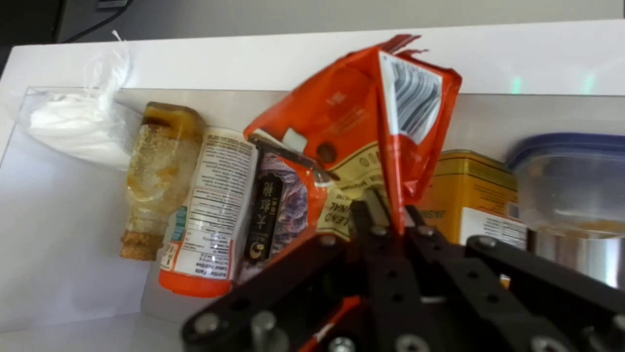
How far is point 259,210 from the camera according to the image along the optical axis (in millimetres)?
325

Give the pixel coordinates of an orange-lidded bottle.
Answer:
(210,210)

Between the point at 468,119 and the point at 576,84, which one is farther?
the point at 468,119

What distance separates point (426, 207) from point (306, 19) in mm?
341

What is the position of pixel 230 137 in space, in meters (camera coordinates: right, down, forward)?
(-0.072, -0.035, 0.308)

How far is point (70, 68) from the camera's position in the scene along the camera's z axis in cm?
27.9

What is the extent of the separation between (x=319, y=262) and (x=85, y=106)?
0.245 meters

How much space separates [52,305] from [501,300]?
0.385m

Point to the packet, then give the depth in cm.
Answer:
[332, 112], 15.2 cm

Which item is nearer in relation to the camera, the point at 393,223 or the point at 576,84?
the point at 393,223

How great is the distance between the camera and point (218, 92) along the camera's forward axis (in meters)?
0.240

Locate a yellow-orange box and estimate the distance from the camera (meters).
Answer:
[470, 190], 0.256 meters

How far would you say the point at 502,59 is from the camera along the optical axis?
182 mm

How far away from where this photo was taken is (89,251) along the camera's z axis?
0.357 meters

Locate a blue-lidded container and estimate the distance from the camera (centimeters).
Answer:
(572, 186), 21.6 centimeters

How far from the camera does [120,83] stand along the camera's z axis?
0.259 meters

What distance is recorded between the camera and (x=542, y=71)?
17.5 cm

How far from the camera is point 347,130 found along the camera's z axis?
151mm

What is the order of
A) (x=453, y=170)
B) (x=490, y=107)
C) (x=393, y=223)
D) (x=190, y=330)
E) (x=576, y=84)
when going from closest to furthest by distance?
(x=190, y=330)
(x=393, y=223)
(x=576, y=84)
(x=490, y=107)
(x=453, y=170)

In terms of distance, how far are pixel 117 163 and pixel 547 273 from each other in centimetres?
32.2

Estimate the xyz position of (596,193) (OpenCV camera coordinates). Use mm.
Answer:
(164, 10, 209)
